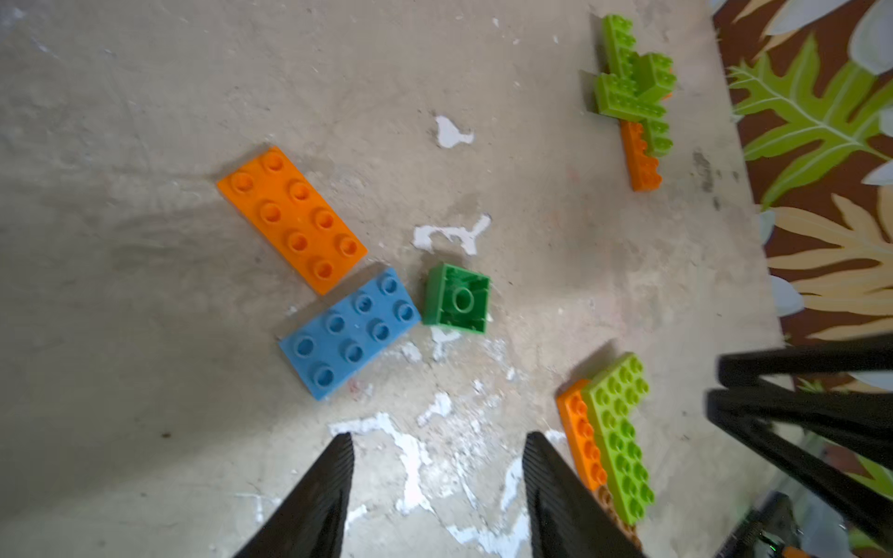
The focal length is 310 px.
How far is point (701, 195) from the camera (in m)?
0.390
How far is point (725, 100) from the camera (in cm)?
47.6
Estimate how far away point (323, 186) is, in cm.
16.5
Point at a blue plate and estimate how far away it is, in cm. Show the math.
Location: (349, 333)
Edge pixels: (297, 373), (409, 296)
Apparent size = √((409 - 297)² + (373 - 296)²) = 136 px
True size ≈ 6.3 cm
Depth = focal length × true size / apparent size = 310 × 6.3 / 136 = 14.4 cm
